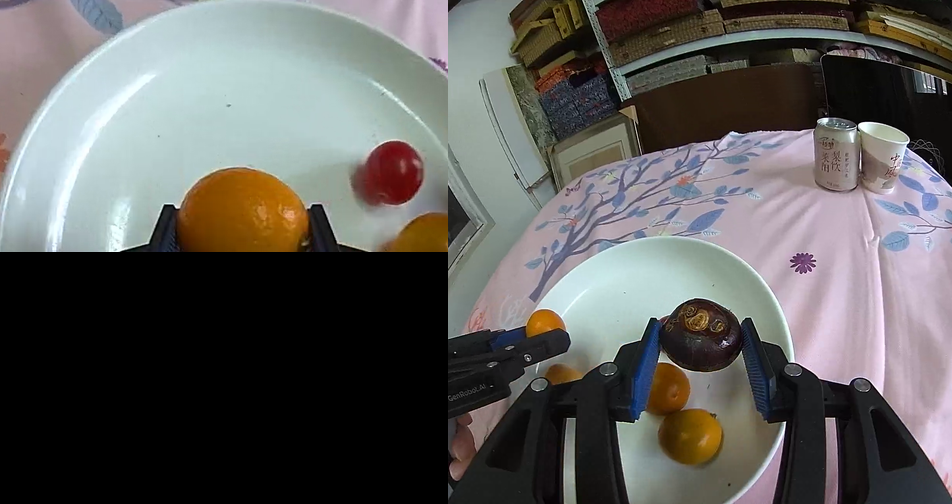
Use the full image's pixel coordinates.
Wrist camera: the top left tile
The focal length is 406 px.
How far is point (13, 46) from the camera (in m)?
0.187
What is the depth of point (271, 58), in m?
0.208
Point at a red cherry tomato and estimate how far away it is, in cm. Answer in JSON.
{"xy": [393, 173], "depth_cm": 17.5}
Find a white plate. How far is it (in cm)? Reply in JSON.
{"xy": [221, 53], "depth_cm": 19.6}
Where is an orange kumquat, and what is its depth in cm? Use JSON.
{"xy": [244, 227], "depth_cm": 10.0}
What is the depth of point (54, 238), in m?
0.127
